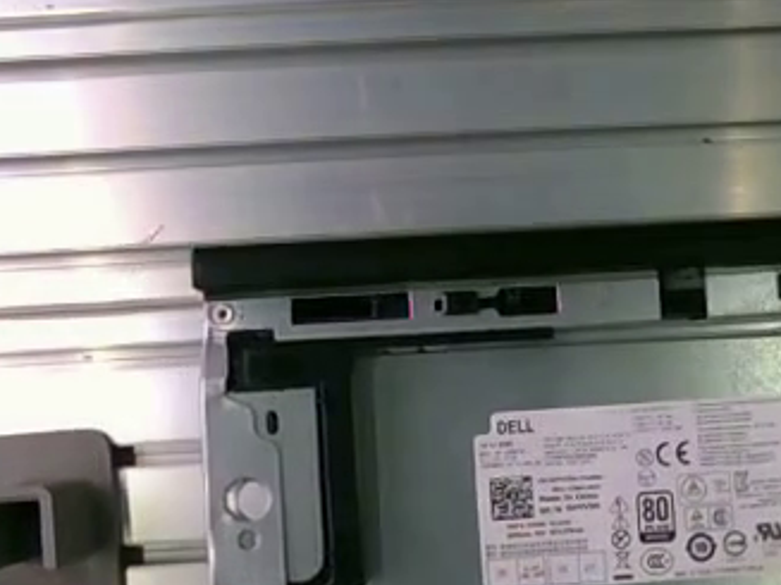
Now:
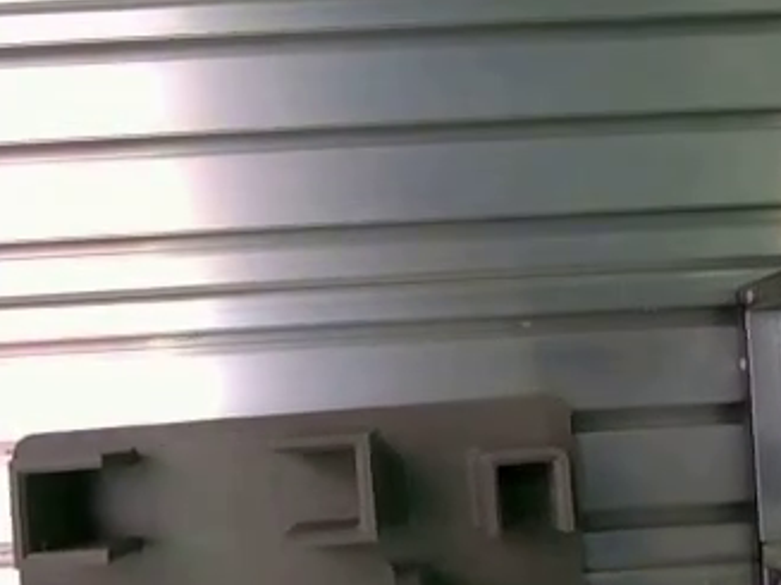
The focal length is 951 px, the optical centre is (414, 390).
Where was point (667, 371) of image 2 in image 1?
hidden
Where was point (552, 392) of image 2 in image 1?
[98, 427]
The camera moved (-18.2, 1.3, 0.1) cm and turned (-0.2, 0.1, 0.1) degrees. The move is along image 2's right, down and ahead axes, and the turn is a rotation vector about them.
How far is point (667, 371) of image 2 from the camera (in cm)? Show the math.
In image 1: hidden, so can't triangulate
Estimated depth ≈ 37.8 cm
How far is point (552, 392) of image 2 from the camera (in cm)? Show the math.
In image 1: (98, 427)
Lens distortion: small
With the camera's turn undone = (98, 427) rotated by (0.2, -0.1, -0.1) degrees = (96, 424)
Shift in x = 96 − 552 = -456 px
Pixels from centre = 96 − 414 = -318 px
Depth = (focal length × move right − pixels from centre × move ahead) / shift = (951 × (-18.2) − (-318) × 0.1) / (-456) = (-17308.2 − (-31.8)) / (-456) = -17276.4 / (-456) = 37.9 cm
